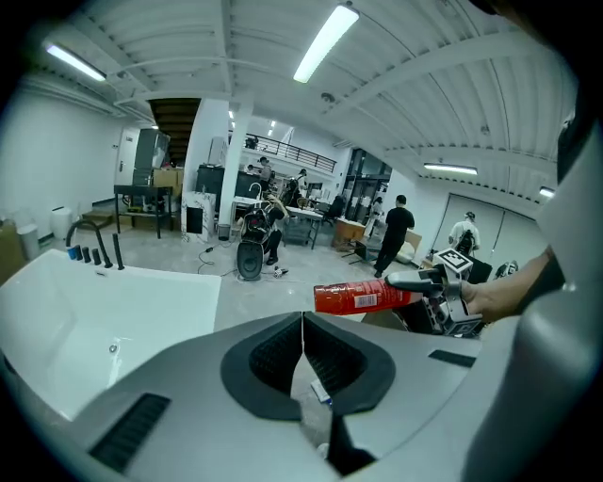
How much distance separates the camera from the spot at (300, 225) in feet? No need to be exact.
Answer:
approximately 10 feet
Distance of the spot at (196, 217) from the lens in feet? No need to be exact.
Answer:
approximately 6 feet
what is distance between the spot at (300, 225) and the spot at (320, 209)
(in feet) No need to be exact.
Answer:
approximately 5 feet
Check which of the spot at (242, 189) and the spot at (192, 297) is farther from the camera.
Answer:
the spot at (242, 189)
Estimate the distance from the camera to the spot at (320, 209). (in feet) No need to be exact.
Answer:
approximately 14 feet
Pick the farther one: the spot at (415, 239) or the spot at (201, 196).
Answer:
the spot at (415, 239)
